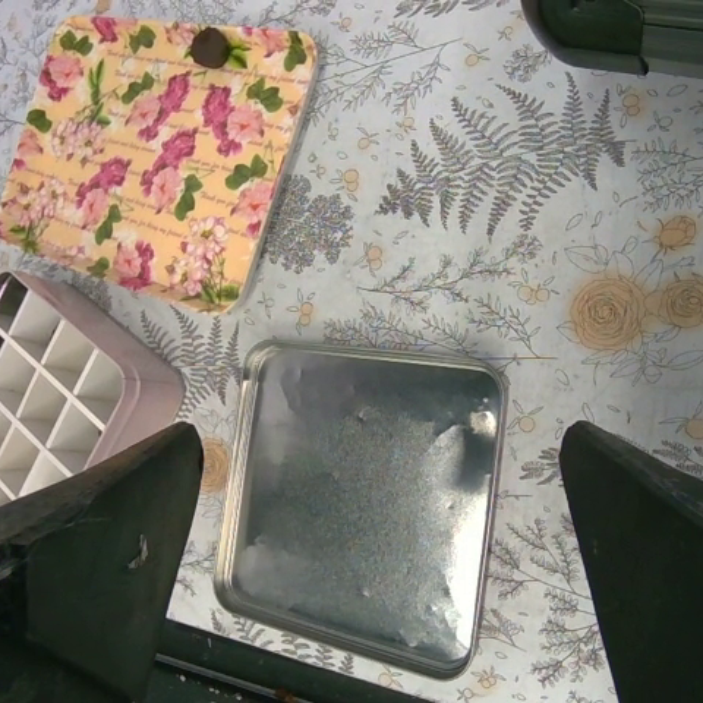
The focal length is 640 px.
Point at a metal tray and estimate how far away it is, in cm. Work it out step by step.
Pixel: (366, 438)
Endpoints: (340, 646), (380, 352)
Size in pixels = √((380 - 340)² + (646 - 352)²) = 297 px
True size ≈ 18.7 cm
Distance from the camera = focal length × true size / size in pixels = 640 × 18.7 / 297 = 40.3 cm
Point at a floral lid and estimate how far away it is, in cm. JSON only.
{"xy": [155, 139], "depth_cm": 51.2}
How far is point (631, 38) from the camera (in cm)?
21.1
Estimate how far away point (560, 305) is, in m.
0.367
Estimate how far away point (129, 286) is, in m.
0.503
